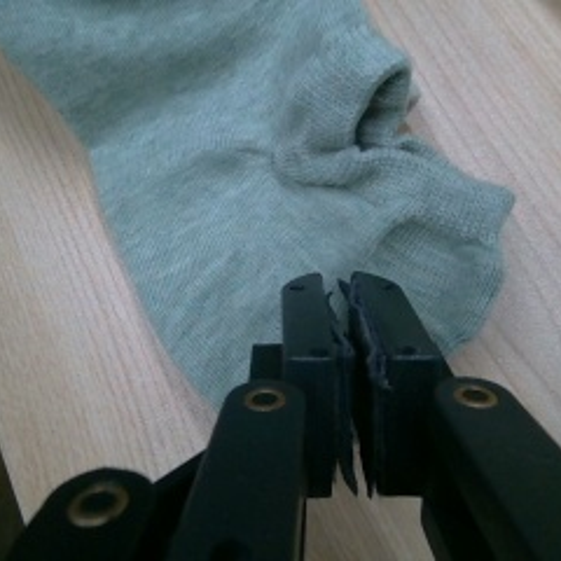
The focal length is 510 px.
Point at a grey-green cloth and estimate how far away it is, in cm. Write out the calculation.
Location: (230, 101)
Edge pixels: (111, 231), (407, 65)
Span in the image = √((407 - 111)² + (231 - 65)²) = 339 px
True span ≈ 7.8 cm
Distance from the camera = focal length · true span / span in the image = 510 · 7.8 / 339 = 11.7 cm
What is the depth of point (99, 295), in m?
0.128
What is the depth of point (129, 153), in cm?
12.8
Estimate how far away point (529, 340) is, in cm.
11.1
